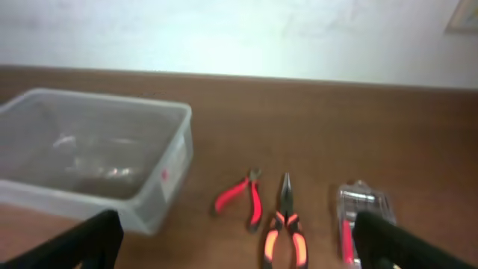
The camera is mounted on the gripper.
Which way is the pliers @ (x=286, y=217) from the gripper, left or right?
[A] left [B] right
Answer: B
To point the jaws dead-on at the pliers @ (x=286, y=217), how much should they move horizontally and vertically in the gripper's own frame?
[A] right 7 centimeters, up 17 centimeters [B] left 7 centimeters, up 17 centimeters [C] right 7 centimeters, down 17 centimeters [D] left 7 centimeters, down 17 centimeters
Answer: C
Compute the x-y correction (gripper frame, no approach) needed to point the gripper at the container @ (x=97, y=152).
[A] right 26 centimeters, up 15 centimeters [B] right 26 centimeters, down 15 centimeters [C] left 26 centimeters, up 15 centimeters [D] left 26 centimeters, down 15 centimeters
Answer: D
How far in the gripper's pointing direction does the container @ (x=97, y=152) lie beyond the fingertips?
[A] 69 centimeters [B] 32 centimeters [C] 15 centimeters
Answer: B
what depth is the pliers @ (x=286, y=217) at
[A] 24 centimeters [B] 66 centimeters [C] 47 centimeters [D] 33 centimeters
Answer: D
